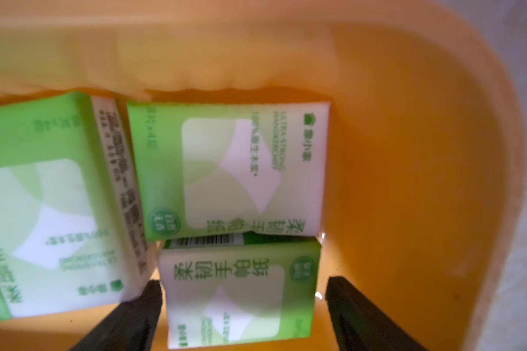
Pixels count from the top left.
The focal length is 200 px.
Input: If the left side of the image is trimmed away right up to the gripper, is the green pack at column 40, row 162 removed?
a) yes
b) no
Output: a
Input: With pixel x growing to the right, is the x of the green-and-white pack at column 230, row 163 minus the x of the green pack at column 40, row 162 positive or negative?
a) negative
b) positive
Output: b
